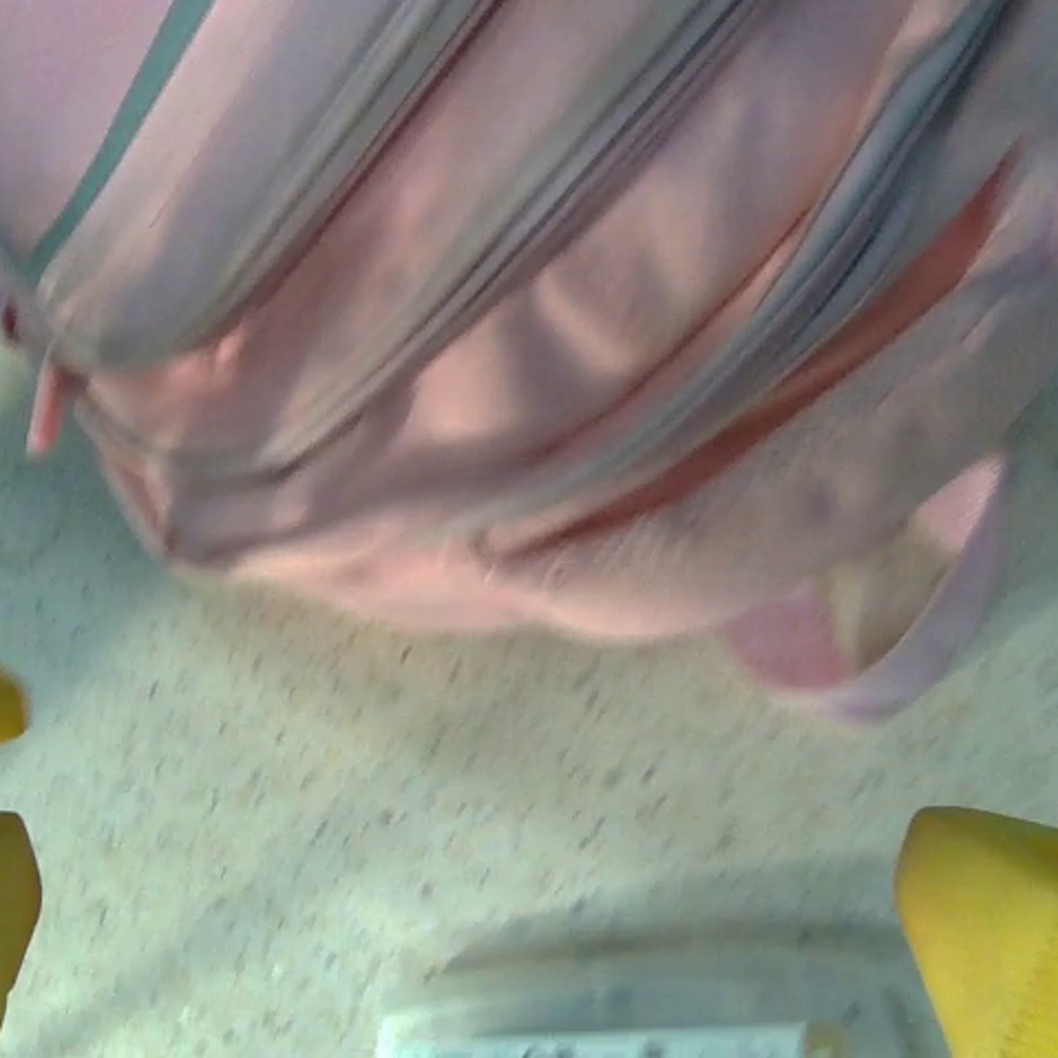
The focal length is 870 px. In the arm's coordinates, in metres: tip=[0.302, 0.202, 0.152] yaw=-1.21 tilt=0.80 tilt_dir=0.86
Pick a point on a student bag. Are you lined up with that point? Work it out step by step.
Student bag: at (473, 283)
Going straight down, the gripper lands at: (714, 783)
Offset right in the image ~ -0.021 m
Offset up in the image ~ 0.097 m
Image right, in the arm's axes = (cos(yaw), sin(yaw)) = (cos(-1.21), sin(-1.21)) = (0.353, -0.936)
Image up, in the arm's axes = (-sin(yaw), cos(yaw)) = (0.936, 0.353)
Move = offset right * image right + offset up * image up = -0.021 * (0.353, -0.936) + 0.097 * (0.936, 0.353) = (0.083, 0.054) m
Goal = tip + move = (0.302, 0.202) + (0.083, 0.054) = (0.385, 0.256) m
Length of the move = sqrt(0.083**2 + 0.054**2) = 0.099 m
Lined up (within 0.02 m)? 0.099 >= 0.02, so no
